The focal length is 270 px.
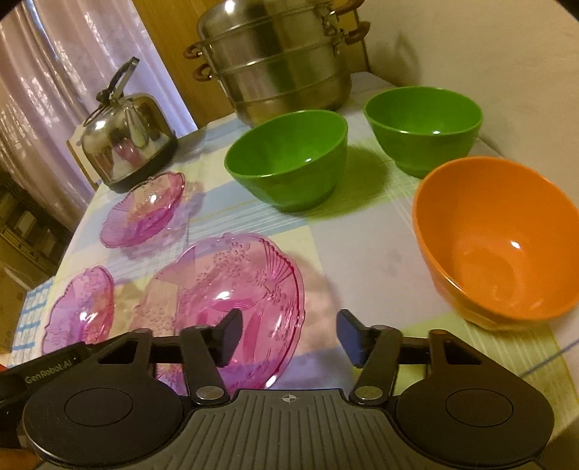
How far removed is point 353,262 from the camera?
0.799ft

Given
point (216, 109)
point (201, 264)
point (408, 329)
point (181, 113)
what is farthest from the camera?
point (181, 113)

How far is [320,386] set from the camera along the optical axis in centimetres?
18.3

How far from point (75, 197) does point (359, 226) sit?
2.060 m

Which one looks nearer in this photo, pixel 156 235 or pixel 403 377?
pixel 403 377

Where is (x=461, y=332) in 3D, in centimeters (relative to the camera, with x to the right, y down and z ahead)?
(13.4, 6.3, 16.9)

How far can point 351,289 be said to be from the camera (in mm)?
227

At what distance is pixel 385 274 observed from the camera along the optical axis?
22.5cm

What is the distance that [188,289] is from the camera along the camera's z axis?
0.879 ft

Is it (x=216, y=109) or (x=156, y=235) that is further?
(x=216, y=109)

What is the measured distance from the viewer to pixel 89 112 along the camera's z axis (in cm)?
112.1

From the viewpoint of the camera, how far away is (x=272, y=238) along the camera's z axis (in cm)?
29.6

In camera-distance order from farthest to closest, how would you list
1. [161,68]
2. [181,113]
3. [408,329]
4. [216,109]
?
[181,113]
[161,68]
[216,109]
[408,329]

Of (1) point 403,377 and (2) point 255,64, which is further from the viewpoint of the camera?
(2) point 255,64

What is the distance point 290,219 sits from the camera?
1.009ft

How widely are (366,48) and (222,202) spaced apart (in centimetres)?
56.3

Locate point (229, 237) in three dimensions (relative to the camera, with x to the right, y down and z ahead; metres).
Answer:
(-0.057, -0.013, 0.266)

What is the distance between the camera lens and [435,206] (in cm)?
18.1

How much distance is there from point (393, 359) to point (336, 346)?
0.136 meters

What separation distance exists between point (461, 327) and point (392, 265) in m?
0.084

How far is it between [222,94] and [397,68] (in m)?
0.426

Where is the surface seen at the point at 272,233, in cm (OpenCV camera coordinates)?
(-1.6, -2.0, 30.2)

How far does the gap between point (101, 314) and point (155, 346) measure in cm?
31.6
